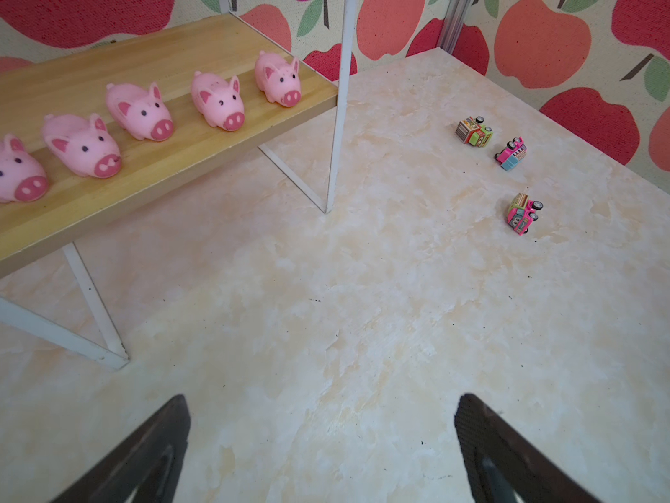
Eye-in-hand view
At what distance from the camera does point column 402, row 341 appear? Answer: 32 cm
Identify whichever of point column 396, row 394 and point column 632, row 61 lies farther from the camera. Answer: point column 632, row 61
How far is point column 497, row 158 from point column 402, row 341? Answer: 35 cm
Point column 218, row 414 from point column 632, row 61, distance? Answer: 80 cm
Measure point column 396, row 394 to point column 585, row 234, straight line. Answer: 37 cm
